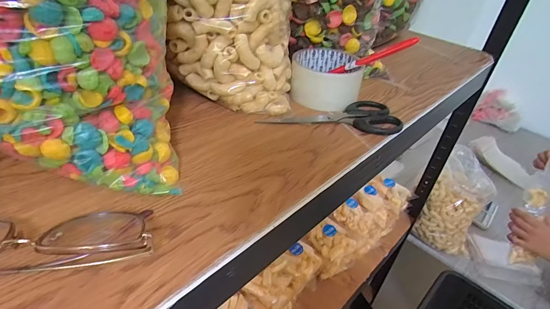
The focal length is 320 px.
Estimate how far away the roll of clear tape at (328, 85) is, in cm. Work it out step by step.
Endpoints: (290, 79), (362, 79)
Real span ≈ 8.9 cm
Span in pixels = 362 - 290 = 72 px
Distance from the camera = focal length * real span / span in pixels = 320 * 8.9 / 72 = 39.6 cm
